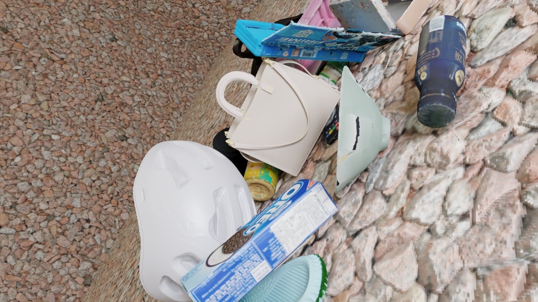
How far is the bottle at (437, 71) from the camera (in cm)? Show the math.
Edges: (444, 15), (436, 127)
True span ~ 13.8 cm
Apparent span = sqrt((444 - 436)**2 + (127 - 15)**2) = 112 px
Focal length ~ 390 px
Distance from the camera = focal length * true span / apparent span = 390 * 13.8 / 112 = 48.1 cm
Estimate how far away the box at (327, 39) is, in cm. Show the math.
Edges: (233, 30), (398, 39)
True span ~ 28.7 cm
Apparent span = sqrt((398 - 233)**2 + (39 - 30)**2) = 165 px
Distance from the camera = focal length * true span / apparent span = 390 * 28.7 / 165 = 67.8 cm
